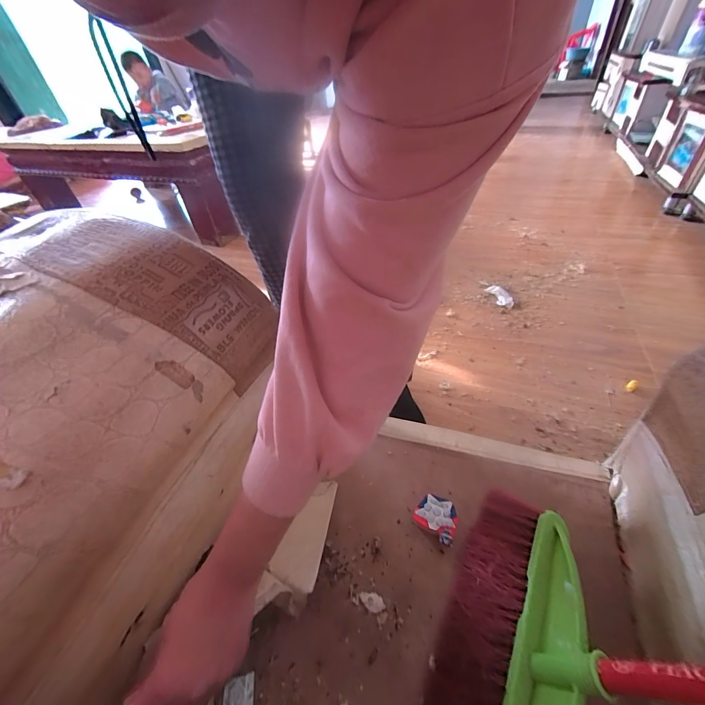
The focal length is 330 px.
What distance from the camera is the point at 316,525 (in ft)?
1.61

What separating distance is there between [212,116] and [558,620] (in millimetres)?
773

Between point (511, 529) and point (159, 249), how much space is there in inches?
24.27

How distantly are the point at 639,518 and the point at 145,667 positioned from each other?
653mm

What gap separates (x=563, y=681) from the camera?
28.6cm

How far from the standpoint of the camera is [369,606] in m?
0.43

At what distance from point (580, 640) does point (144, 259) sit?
65.0 cm

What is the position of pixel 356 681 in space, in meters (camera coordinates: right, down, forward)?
(0.006, 0.377, 0.386)

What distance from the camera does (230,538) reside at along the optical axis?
0.31 metres

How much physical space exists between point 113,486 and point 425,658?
0.39 m

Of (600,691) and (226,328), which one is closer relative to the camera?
(600,691)

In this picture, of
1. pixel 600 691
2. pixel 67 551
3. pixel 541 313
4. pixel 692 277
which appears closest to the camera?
pixel 600 691

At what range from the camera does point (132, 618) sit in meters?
0.40

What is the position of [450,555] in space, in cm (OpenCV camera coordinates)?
(13.8, 28.2, 45.8)

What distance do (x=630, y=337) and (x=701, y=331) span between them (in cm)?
31.4

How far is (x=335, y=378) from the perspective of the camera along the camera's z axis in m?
0.27

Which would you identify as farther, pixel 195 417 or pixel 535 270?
pixel 535 270

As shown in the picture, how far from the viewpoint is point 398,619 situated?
41.7 centimetres

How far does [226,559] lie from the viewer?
1.012ft

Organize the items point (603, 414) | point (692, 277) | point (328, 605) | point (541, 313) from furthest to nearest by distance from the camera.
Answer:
point (692, 277) > point (541, 313) > point (603, 414) > point (328, 605)

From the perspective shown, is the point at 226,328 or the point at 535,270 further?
the point at 535,270

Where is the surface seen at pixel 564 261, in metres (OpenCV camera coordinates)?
(0.860, -0.369, 1.279)

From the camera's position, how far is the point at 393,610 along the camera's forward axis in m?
0.42
